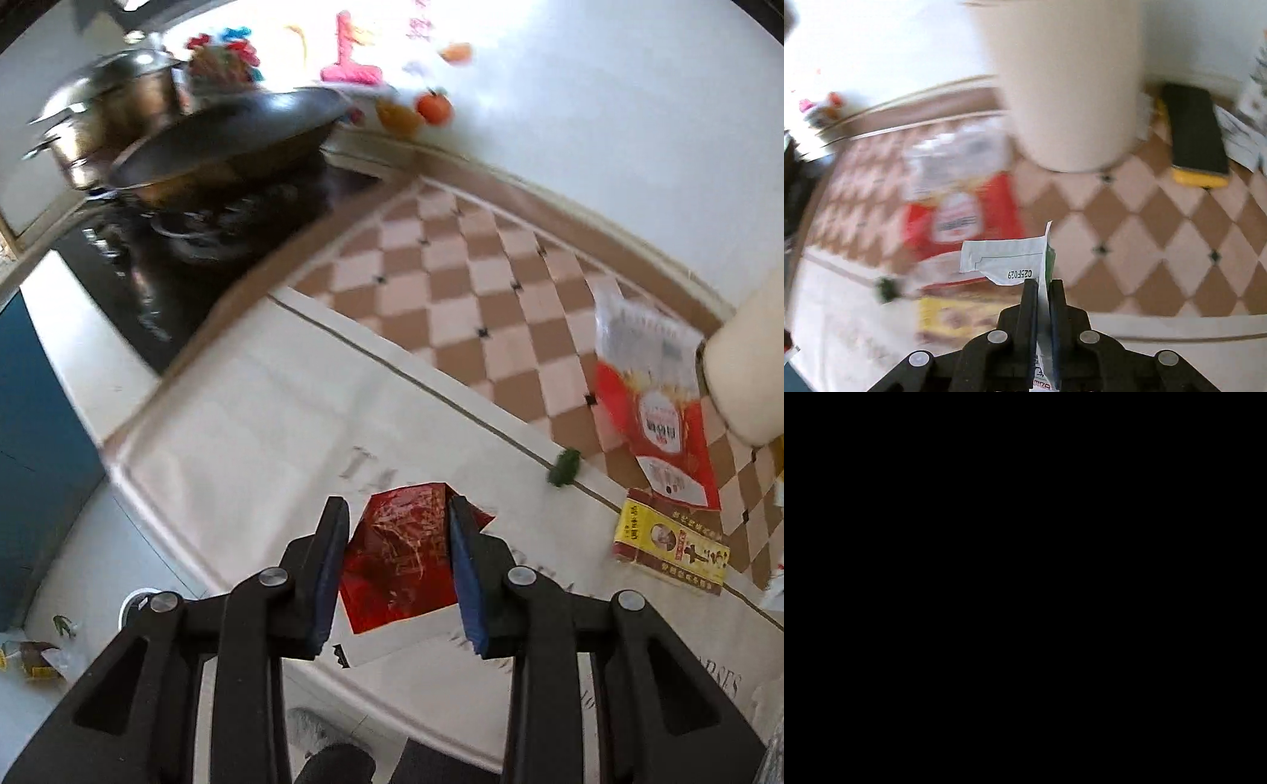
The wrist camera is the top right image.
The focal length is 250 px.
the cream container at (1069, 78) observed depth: 18.3 cm
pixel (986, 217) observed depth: 27.5 cm
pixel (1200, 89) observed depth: 27.0 cm
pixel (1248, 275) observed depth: 16.8 cm
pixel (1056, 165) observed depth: 27.6 cm
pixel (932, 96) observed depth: 39.7 cm
